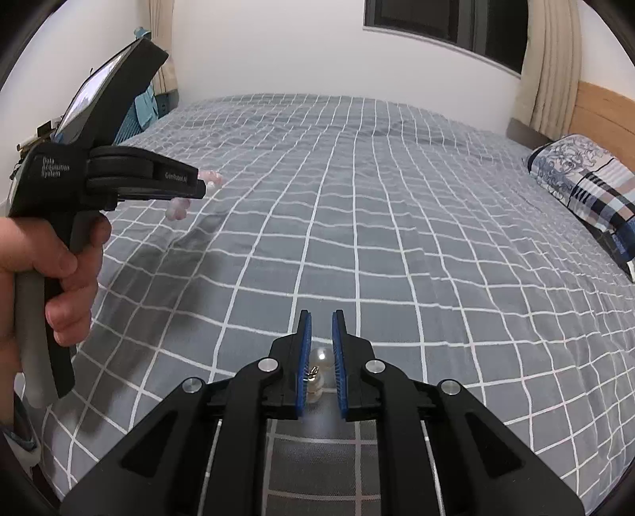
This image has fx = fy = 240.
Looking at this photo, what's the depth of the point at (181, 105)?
0.978 metres.
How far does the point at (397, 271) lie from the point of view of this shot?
0.223 metres.
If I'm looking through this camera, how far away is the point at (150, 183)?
0.098 metres.
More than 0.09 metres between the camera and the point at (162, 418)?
No.
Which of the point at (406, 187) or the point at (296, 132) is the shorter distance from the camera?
The point at (406, 187).
